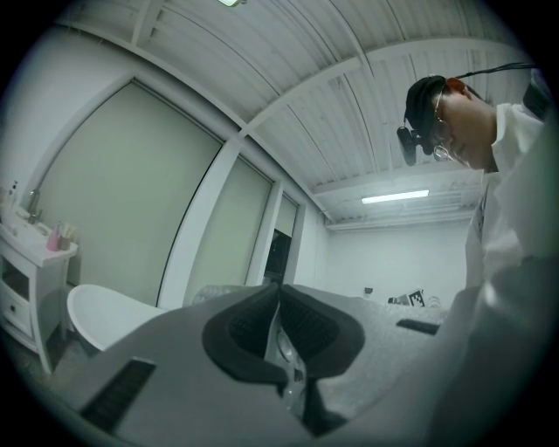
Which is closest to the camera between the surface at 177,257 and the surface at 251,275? surface at 177,257
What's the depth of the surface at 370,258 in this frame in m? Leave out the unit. 2.55
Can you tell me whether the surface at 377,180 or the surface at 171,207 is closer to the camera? surface at 171,207
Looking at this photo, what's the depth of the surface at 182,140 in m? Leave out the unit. 1.30
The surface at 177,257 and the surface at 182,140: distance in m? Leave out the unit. 1.41
